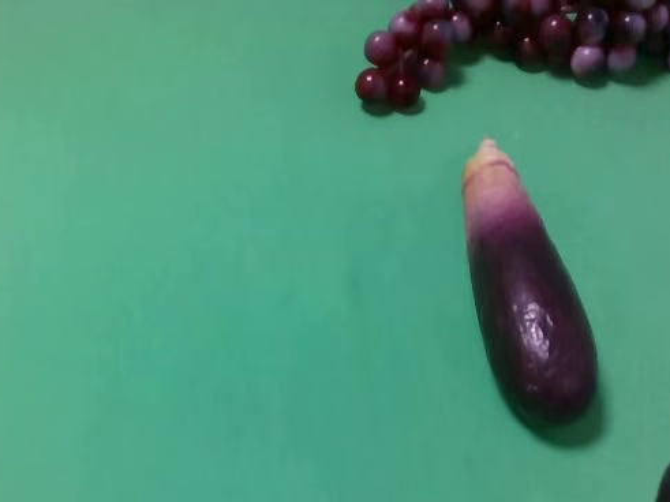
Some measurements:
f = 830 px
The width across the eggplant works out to 40 millimetres.
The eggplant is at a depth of 355 millimetres.
